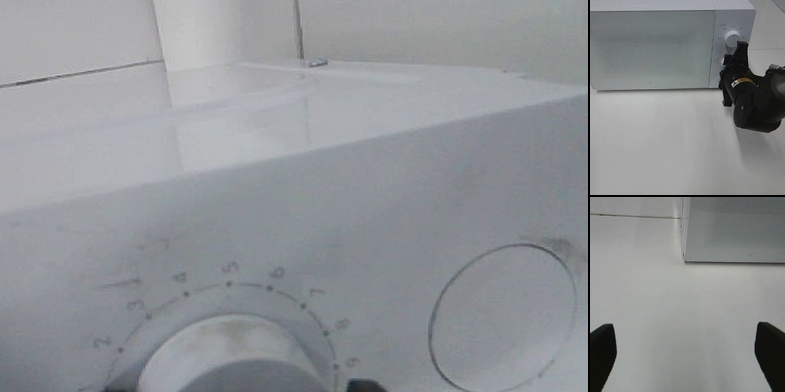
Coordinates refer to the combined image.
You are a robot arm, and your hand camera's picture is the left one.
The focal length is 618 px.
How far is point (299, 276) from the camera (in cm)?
12.1
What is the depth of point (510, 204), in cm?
12.6
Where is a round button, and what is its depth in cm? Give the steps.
Pixel: (502, 318)
Endpoints: (443, 378), (562, 260)
Apparent size = √((562 - 443)² + (378 - 260)²) = 168 px
Actual size ≈ 3.5 cm
Distance from the camera = focal length × actual size / apparent size = 618 × 3.5 / 168 = 12.9 cm
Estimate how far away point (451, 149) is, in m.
0.120
